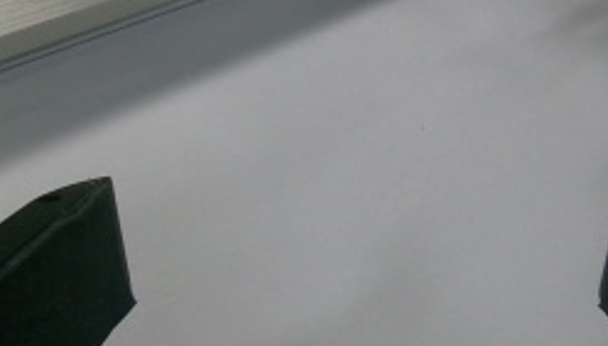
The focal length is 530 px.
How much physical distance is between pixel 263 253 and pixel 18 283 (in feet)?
0.337

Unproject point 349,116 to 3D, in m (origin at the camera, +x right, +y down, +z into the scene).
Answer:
(0.018, -0.022, 0.215)

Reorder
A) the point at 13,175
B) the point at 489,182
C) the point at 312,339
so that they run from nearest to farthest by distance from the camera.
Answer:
the point at 312,339
the point at 13,175
the point at 489,182

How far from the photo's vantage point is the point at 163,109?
0.206m

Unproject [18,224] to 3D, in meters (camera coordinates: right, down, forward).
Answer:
(-0.042, 0.008, 0.079)

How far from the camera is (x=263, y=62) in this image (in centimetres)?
23.2

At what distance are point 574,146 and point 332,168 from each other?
0.347ft

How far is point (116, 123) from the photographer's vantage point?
0.652 feet

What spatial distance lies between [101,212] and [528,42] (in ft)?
0.784

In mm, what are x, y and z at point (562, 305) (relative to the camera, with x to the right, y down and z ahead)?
(85, 43, 167)

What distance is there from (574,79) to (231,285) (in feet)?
0.628

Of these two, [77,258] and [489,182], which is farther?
[489,182]

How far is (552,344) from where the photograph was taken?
157 millimetres

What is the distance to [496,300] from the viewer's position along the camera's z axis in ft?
0.542

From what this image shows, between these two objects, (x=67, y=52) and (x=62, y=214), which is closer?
(x=62, y=214)

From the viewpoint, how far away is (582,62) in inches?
10.20

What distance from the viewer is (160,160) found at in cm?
18.9

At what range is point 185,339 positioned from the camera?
0.147 m

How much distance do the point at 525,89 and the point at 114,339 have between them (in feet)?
0.651

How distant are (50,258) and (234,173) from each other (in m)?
0.115

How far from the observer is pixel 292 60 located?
235 millimetres

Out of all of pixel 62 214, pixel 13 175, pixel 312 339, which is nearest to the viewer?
pixel 62 214

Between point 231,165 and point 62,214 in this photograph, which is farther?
point 231,165
